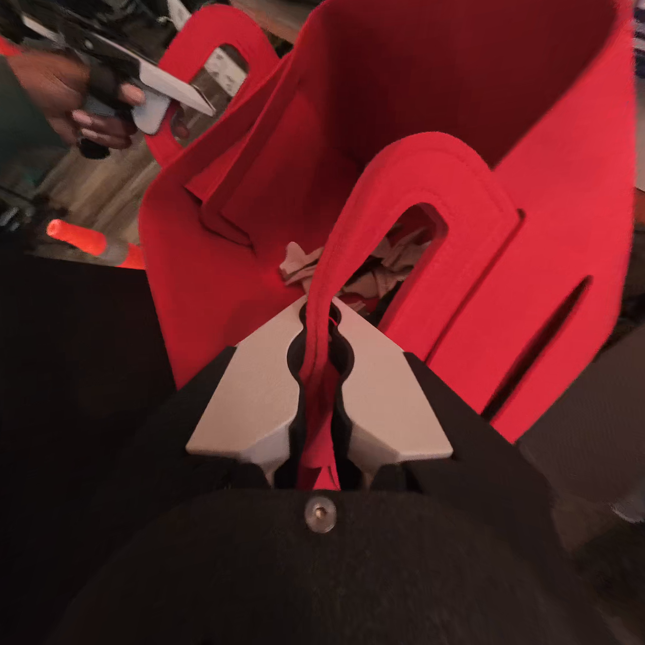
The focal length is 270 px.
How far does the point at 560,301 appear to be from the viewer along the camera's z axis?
175 millimetres

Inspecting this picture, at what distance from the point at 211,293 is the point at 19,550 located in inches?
9.02

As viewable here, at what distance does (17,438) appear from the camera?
163 mm

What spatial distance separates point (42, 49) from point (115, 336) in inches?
12.28

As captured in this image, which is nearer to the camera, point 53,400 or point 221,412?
point 221,412

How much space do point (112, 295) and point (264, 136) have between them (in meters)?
0.224

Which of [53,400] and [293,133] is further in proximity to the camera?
[293,133]

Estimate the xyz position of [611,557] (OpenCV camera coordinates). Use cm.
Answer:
(74.8, 61.0, 71.0)

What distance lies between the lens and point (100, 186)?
6.747 feet

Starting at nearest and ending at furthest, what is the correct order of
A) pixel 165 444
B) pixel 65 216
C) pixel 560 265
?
1. pixel 165 444
2. pixel 560 265
3. pixel 65 216

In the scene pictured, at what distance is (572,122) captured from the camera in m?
0.122

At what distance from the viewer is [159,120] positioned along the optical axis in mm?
286

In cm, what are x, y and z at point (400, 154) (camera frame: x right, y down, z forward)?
(2.9, -6.3, 10.3)

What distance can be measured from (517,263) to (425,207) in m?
0.067

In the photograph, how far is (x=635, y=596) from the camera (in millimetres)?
680

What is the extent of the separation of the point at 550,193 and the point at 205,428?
180 millimetres

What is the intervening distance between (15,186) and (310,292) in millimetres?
4006

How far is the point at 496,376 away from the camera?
185 mm

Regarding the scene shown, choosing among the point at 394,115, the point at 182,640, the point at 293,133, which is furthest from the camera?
the point at 293,133

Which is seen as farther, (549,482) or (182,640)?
(549,482)

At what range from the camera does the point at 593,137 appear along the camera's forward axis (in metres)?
0.128

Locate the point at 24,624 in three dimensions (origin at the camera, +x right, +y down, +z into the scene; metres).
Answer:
(-0.141, 0.143, 0.130)

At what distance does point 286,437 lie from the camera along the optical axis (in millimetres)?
69
